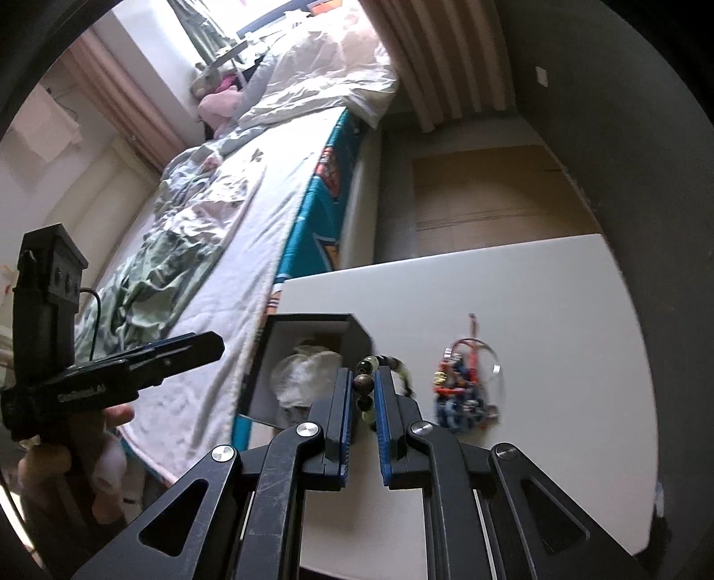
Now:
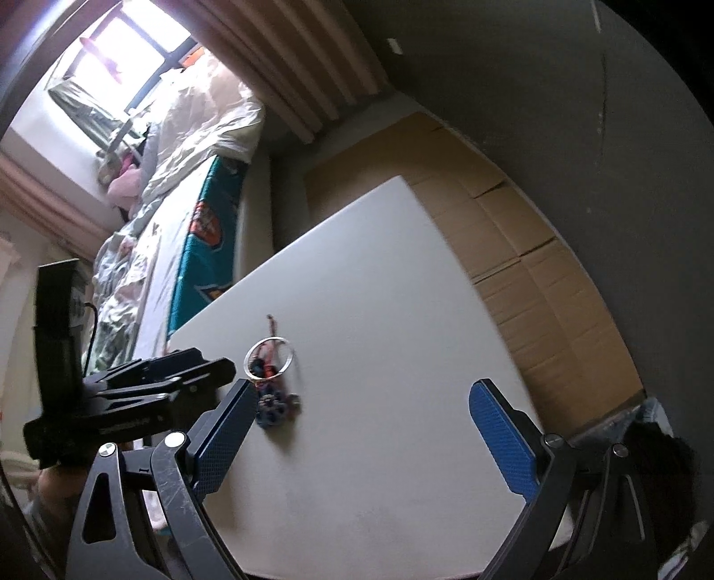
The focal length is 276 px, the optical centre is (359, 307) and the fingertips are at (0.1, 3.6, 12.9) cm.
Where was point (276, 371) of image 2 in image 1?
[479, 376]
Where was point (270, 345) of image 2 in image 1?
[471, 345]
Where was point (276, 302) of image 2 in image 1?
[461, 299]
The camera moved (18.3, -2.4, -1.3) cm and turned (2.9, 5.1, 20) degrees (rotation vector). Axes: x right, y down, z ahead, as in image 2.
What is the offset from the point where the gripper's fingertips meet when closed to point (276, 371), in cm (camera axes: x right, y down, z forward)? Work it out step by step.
In image 1: (479, 376)
Lens distortion: too large to triangulate
Depth by eye: about 25.0 cm
Right of the camera: about -7.9 cm
Down from the camera: about 6.1 cm
From the fingertips = (right, down, depth) - fingertips = (-7.9, 6.1, 25.0) - (0.1, 3.6, 12.9) = (-8.0, 2.5, 12.1) cm
Would the fingertips close on that exact spot? no
